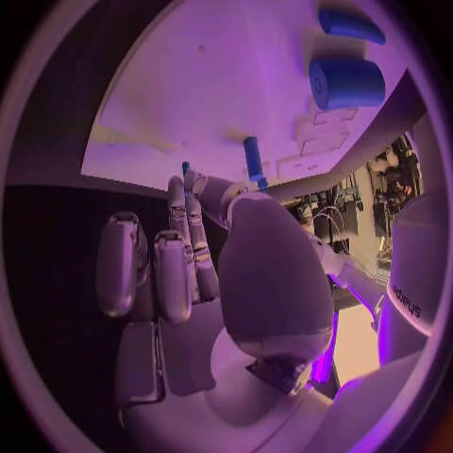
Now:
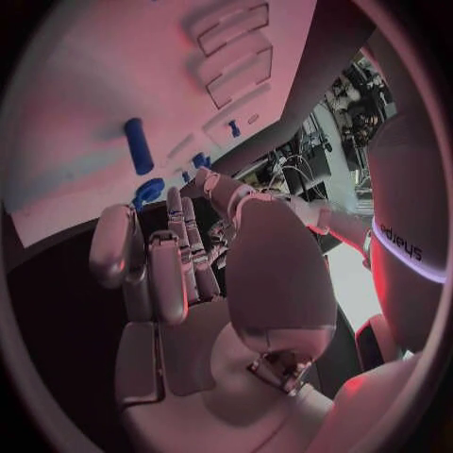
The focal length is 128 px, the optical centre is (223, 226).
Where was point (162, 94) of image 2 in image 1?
[273, 129]
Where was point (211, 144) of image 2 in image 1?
[275, 174]
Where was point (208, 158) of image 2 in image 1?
[267, 182]
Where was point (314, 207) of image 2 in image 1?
[339, 259]
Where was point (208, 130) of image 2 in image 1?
[280, 164]
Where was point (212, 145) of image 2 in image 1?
[275, 175]
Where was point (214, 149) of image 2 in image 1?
[275, 178]
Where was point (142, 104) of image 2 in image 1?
[259, 128]
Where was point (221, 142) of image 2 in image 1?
[283, 175]
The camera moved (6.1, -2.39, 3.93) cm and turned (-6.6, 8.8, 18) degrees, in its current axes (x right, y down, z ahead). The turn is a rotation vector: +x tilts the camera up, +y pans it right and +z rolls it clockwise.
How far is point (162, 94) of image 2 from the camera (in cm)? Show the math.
Same point in image 1: (273, 129)
Lens distortion: too large to triangulate
Depth by eye: about 8.2 cm
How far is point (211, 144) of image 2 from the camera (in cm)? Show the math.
Same point in image 1: (275, 174)
Lens distortion: too large to triangulate
Depth by eye: about 22.5 cm
